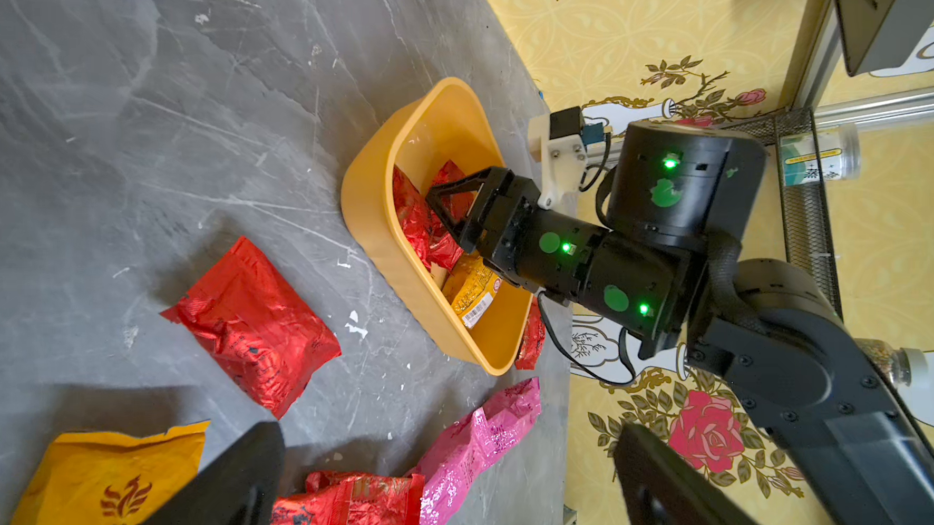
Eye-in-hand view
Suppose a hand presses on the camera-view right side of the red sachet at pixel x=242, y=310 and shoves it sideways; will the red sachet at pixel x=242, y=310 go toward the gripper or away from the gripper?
away from the gripper
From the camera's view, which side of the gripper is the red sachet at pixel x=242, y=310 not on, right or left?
right
